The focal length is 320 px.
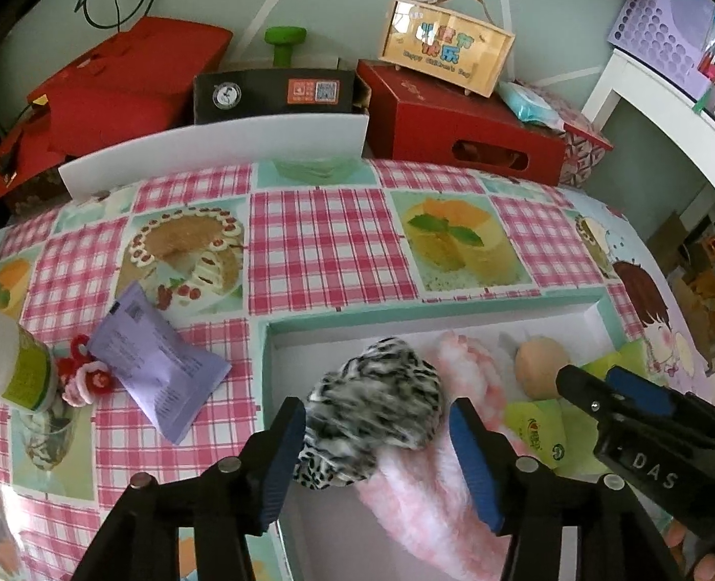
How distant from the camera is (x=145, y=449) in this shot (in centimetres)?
14.2

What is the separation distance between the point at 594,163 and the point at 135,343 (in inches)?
32.28

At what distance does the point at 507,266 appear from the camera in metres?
0.265

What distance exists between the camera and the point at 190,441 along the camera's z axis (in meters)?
0.151

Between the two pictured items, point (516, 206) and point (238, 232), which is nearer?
point (238, 232)

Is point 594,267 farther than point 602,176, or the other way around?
point 602,176

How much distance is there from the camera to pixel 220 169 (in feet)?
0.923

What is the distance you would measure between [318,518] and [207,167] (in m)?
0.355

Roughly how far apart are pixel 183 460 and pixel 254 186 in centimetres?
22.9

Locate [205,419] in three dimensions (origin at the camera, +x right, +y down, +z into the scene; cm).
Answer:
(-9.2, 7.4, 16.1)

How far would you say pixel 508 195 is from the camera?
0.328m

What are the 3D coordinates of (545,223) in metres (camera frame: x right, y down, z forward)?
(0.219, -0.085, 0.317)

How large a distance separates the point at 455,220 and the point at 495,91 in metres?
0.397

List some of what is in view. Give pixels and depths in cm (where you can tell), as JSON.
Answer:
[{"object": "black-and-white leopard-print scrunchie", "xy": [371, 408], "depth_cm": 13.3}, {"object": "purple packet", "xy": [157, 361], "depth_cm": 15.9}, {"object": "wooden case", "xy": [445, 44]}, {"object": "tan round puff", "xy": [540, 364], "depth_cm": 19.6}, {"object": "red-and-pink flower clip", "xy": [87, 377]}, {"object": "green label", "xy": [30, 372]}]

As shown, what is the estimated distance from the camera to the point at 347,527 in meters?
0.134

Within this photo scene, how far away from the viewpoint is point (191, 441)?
15.2 cm

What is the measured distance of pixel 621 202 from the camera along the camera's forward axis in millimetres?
872
